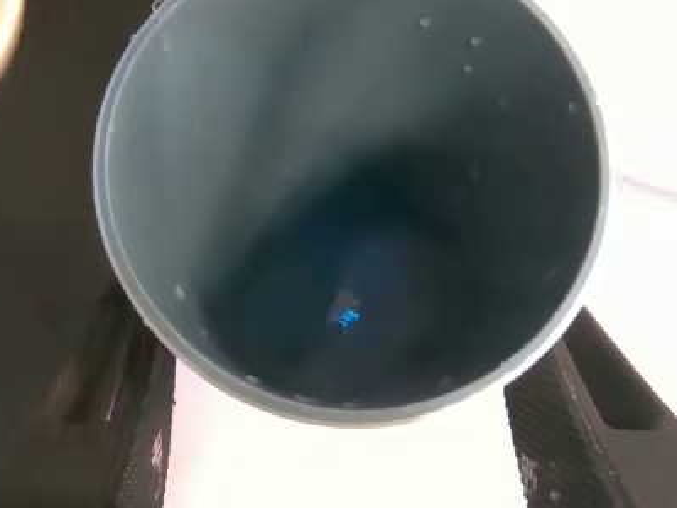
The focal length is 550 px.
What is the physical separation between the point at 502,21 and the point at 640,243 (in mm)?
440

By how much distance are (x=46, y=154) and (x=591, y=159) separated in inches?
10.07

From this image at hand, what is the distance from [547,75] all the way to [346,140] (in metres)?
0.051

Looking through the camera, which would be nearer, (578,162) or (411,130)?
(578,162)

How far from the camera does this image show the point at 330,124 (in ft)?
0.406

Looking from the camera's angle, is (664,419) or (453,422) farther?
(453,422)

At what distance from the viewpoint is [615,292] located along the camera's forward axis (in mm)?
451

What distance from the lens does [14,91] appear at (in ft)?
0.781

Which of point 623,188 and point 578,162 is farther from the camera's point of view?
point 623,188

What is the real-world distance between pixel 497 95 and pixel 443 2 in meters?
0.019

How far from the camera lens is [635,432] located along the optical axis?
79mm

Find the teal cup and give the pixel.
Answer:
[348, 189]

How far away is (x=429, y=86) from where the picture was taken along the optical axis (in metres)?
0.111

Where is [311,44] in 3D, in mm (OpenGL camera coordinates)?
(-5, 39, -105)

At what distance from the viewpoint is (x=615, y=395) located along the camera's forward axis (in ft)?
0.281

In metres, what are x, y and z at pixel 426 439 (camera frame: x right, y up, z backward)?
(0.059, -0.127, -0.373)

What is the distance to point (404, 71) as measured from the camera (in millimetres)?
110

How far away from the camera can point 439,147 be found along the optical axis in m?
0.121
